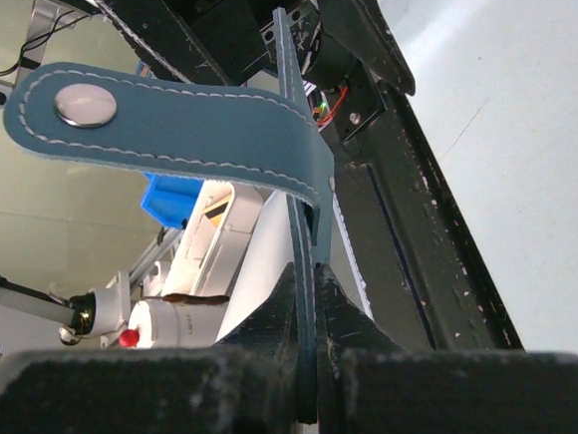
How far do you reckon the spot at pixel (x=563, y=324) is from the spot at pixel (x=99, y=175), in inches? Looks like 57.8 inches.
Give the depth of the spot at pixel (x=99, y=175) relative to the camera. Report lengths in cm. The spot at pixel (x=99, y=175) sits about 148.9 centimetres away.
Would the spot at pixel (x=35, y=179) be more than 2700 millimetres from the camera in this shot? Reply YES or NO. NO
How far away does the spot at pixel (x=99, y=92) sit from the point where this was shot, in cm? Close to 8.5 centimetres.
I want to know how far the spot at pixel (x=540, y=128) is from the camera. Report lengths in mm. 354 millimetres from the camera.
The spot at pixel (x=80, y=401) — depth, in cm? Roughly 3.3 centimetres from the viewpoint.
